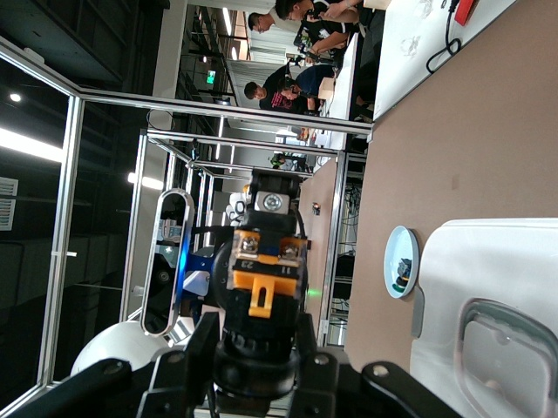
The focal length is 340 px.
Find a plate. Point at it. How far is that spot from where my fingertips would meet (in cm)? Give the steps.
Where the fingertips would meet: pixel (259, 333), depth ≈ 16.4 cm
Plate: pixel (402, 248), depth ≈ 85.2 cm
Ahead = object depth - fingertip depth = 85.2 - 16.4 = 68.8 cm
Right of the fingertips ≈ 31.7 cm
Down from the fingertips ≈ 3.7 cm
Distance = √(ahead² + right² + down²) = √(68.8² + 31.7² + 3.7²) = 75.8 cm
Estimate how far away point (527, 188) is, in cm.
47.3
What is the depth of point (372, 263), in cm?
113.2
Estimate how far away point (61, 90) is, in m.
1.236
